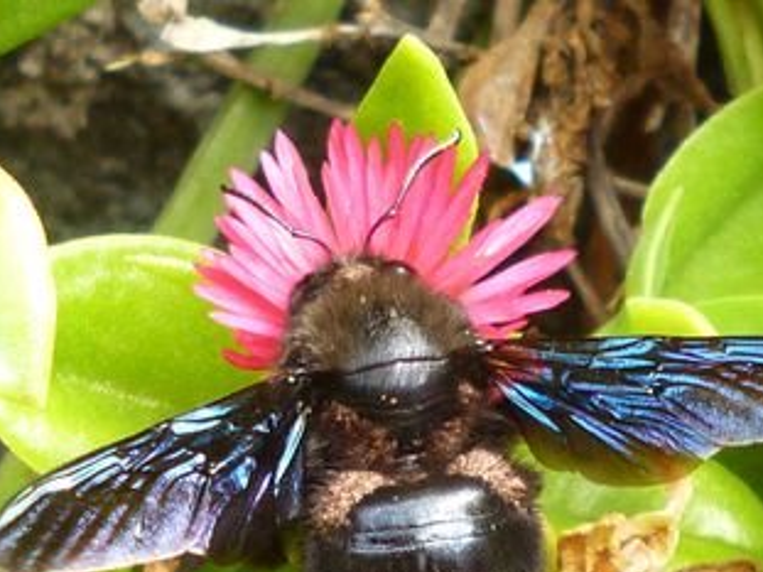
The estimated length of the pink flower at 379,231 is 1.8 centimeters.
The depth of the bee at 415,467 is 16.1 centimeters.
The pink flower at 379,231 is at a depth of 16.9 centimeters.
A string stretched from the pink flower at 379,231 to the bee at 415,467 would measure 1.4 centimeters.
